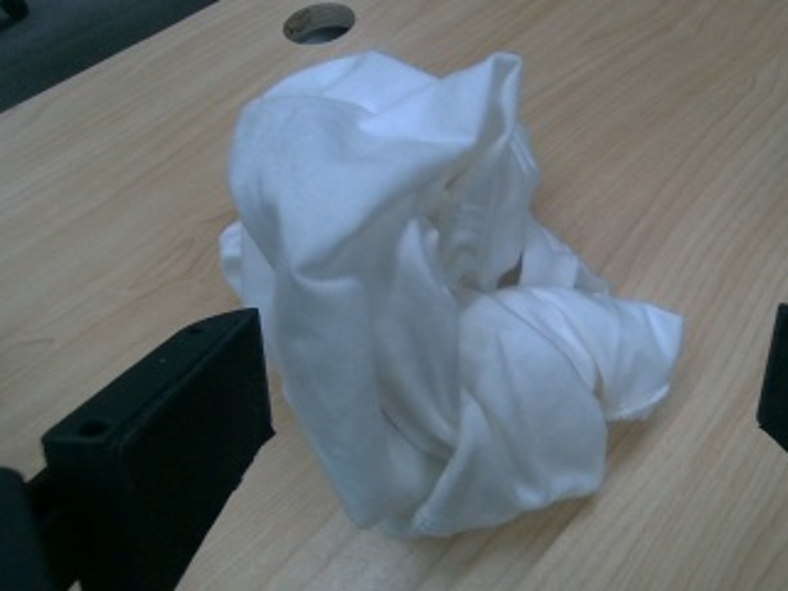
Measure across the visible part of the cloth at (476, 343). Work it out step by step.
Actual size ~ 15.6 cm
Opposite edges: (326, 62), (559, 498)
Size in pixels = sqrt((559 - 326)**2 + (498 - 62)**2) = 494 px
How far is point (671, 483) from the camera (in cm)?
18.6
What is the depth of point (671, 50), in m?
0.316
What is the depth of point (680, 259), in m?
0.235
